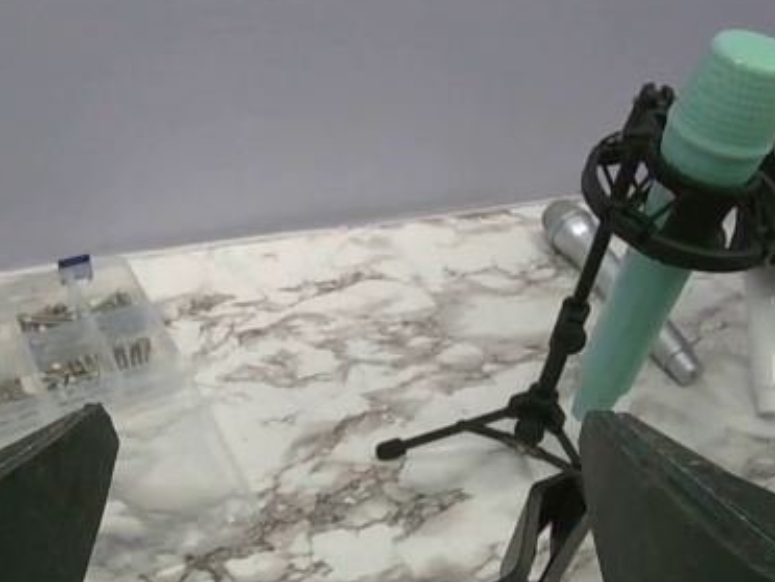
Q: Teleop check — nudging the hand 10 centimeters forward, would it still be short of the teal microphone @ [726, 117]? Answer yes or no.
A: yes
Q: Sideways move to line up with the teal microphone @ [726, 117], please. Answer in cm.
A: About 14.4 centimeters right, I think.
